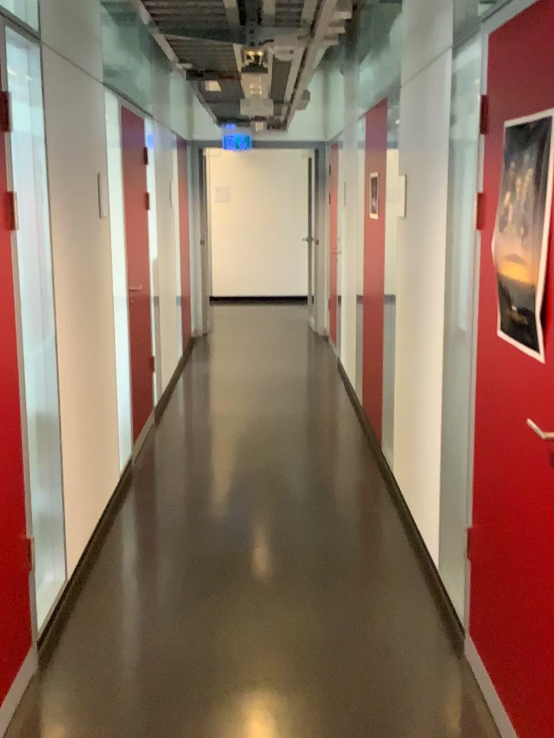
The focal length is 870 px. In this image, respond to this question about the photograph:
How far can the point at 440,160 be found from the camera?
3355 mm

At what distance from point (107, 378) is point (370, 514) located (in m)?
1.47

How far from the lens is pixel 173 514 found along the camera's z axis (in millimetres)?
4420

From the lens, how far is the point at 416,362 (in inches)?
153

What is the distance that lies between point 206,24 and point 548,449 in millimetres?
2442

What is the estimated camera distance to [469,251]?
3.04 meters

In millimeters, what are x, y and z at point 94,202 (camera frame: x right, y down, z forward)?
(-829, -763, 3962)

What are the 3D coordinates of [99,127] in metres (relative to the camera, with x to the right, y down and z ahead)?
(-0.83, -1.13, 4.05)

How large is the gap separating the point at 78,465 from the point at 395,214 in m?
2.04

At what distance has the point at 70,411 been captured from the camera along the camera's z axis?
11.6 feet

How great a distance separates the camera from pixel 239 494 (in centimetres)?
472

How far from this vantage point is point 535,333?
2.16 metres

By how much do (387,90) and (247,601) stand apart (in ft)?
9.41

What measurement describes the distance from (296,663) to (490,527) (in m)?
0.87

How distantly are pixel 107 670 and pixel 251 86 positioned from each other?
3259 mm

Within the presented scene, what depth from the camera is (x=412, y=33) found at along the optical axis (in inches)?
151

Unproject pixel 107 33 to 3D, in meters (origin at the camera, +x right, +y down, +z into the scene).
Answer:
(-0.82, -1.63, 4.17)

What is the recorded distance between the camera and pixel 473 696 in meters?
2.80
